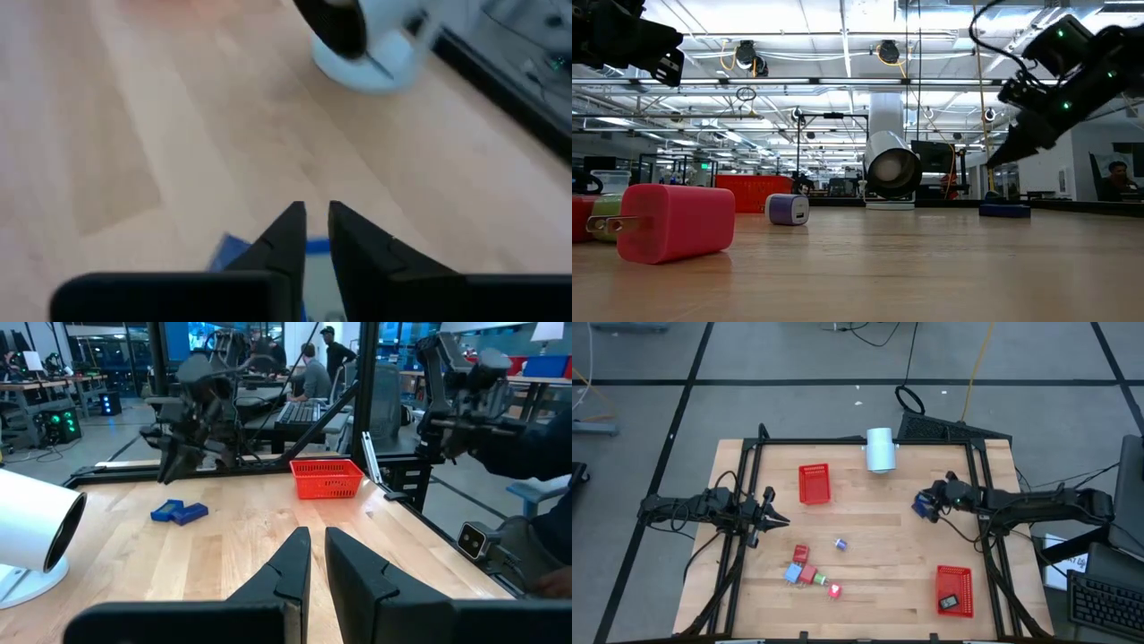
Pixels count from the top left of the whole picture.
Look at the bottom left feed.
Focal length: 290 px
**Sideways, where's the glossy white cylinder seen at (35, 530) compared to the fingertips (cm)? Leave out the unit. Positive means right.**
-29.4

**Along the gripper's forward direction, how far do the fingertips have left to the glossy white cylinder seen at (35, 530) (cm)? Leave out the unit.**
18.7

